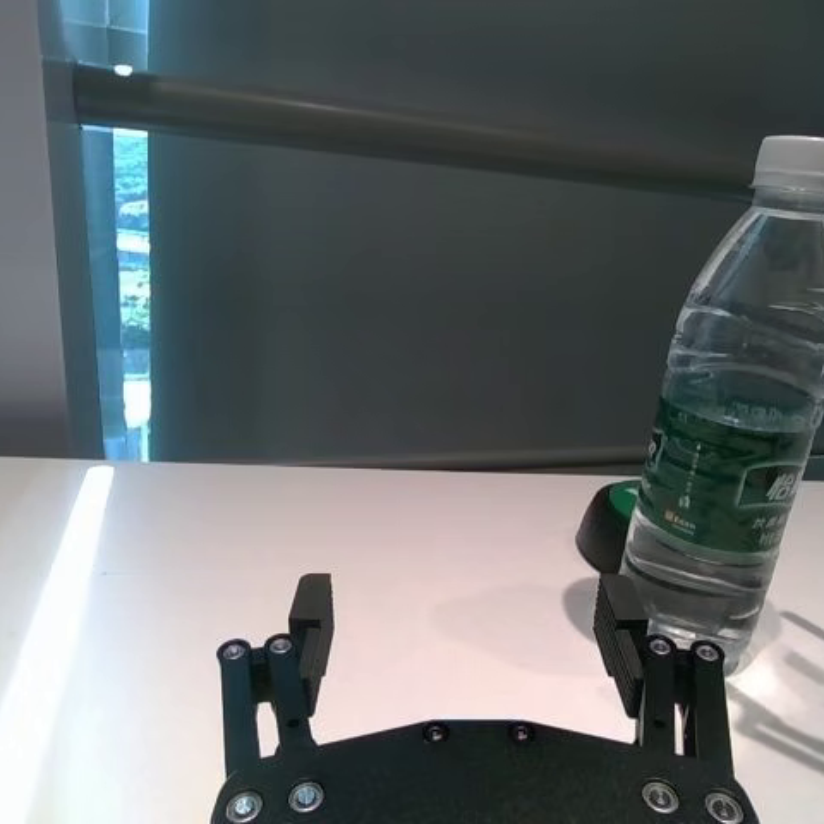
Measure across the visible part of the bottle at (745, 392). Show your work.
Real span: about 6.2 cm
Edges: (666, 367), (821, 417)
Span in the image = sqrt((821 - 666)^2 + (417 - 367)^2) = 163 px
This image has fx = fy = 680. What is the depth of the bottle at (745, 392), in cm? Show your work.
Depth = focal length * real span / span in the image = 680 * 6.2 / 163 = 25.9 cm
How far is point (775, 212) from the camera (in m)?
0.25
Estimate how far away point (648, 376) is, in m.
1.06
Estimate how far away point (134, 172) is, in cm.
77.5
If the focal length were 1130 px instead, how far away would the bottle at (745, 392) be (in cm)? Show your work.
Depth = focal length * real span / span in the image = 1130 * 6.2 / 163 = 43.0 cm
